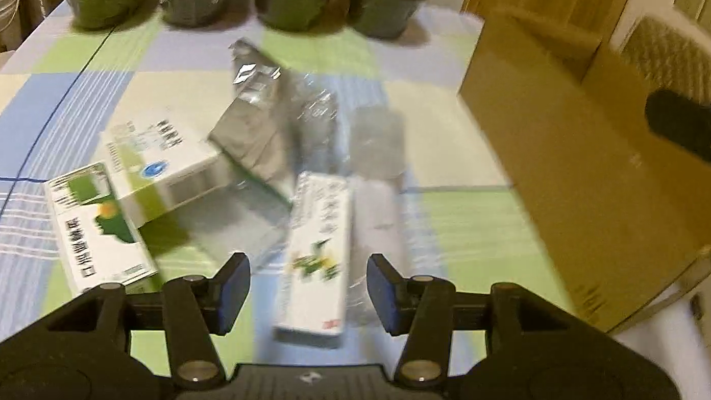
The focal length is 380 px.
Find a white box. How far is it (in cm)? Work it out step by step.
Position in the image: (313, 289)
Edges: (286, 250), (348, 258)
Span in the image = sqrt((348 - 286)**2 + (258 - 250)**2) = 63 px
Actual span ~ 4.0 cm
Distance from the camera = focal length * actual span / span in the image = 380 * 4.0 / 63 = 24.1 cm
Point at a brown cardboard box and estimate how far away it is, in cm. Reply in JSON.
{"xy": [628, 213], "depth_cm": 19.8}
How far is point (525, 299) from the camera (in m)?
0.08
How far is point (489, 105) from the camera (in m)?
0.38
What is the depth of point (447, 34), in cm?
58.6
